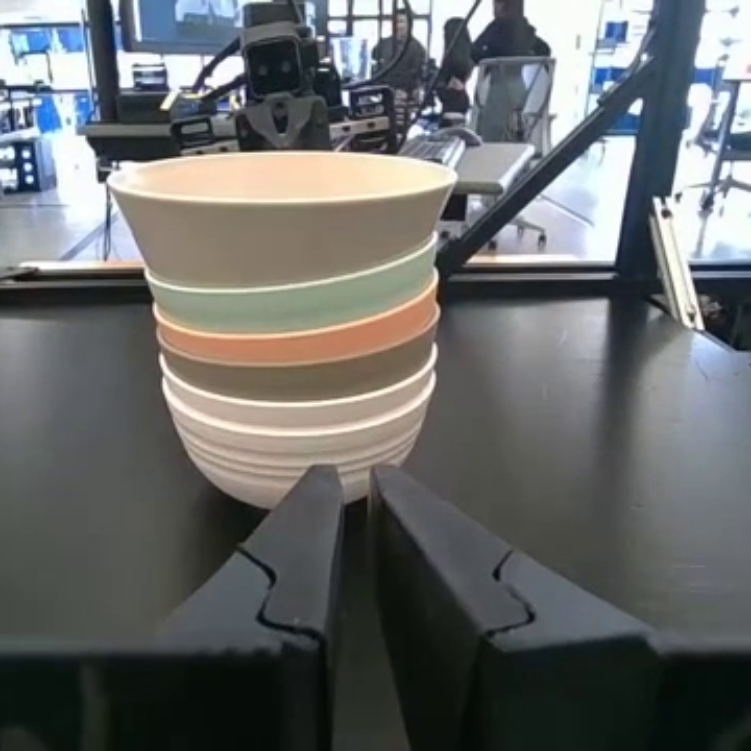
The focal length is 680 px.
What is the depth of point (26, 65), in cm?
516.6
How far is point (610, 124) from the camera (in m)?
0.684
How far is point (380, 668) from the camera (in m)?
0.292
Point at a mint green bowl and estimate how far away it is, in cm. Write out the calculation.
Position in the image: (322, 303)
Endpoints: (161, 308), (430, 277)
Size in the image = √((430 − 161)² + (308 − 277)²) = 271 px
Physical size ≈ 13.1 cm
Distance = focal length × physical size ÷ size in the image = 680 × 13.1 ÷ 271 = 32.9 cm
